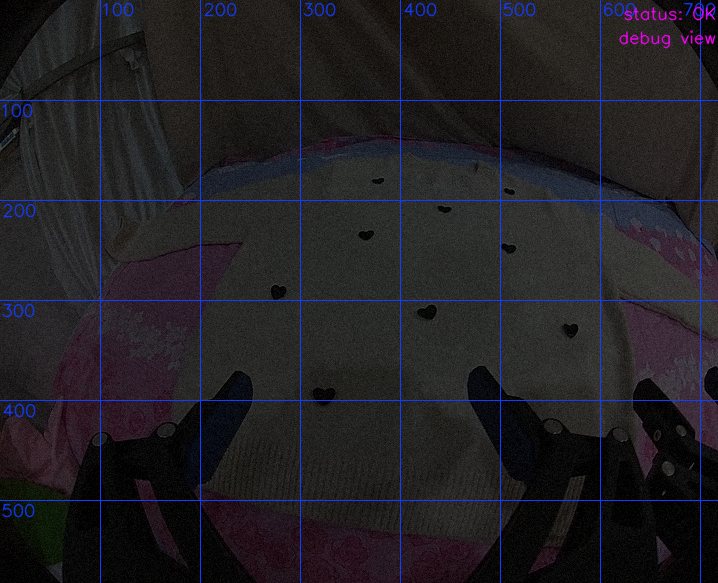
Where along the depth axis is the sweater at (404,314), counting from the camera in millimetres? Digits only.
271
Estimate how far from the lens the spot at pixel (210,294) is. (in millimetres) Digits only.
328
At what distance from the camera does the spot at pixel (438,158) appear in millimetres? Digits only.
467
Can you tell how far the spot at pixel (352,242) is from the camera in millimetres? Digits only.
343
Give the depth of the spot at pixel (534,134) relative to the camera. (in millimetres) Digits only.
421
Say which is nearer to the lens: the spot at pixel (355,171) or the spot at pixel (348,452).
spot at pixel (348,452)
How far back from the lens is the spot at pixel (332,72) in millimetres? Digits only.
452
